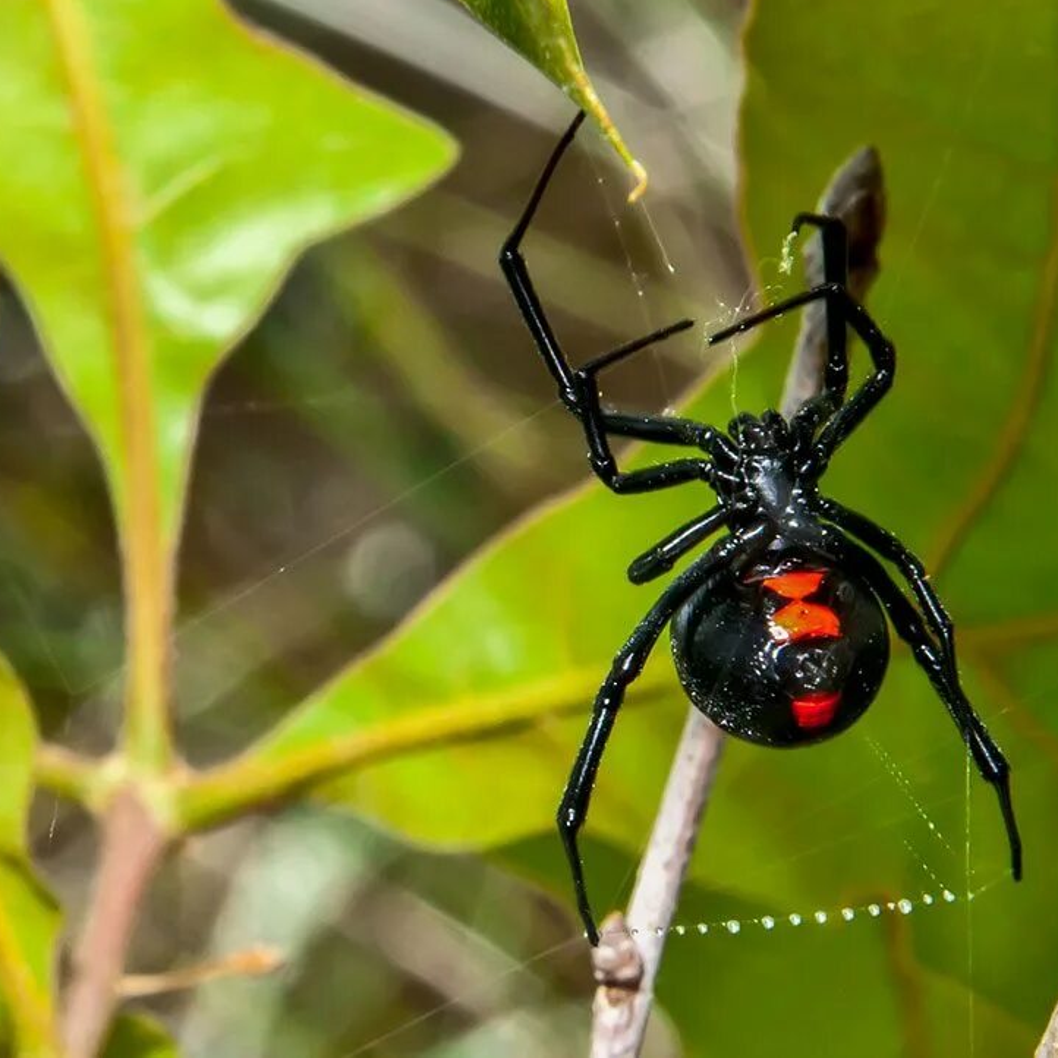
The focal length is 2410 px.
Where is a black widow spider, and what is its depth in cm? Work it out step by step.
Pixel: (765, 563)
Edge pixels: (576, 120), (1013, 877)
Size in pixels = √((1013 - 576)² + (877 - 120)²) = 874 px
True size ≈ 3.3 cm
Distance = focal length × true size / size in pixels = 2410 × 3.3 / 874 = 9.1 cm
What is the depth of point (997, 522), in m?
0.090
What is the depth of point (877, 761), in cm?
9.6
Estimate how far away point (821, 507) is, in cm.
9.4
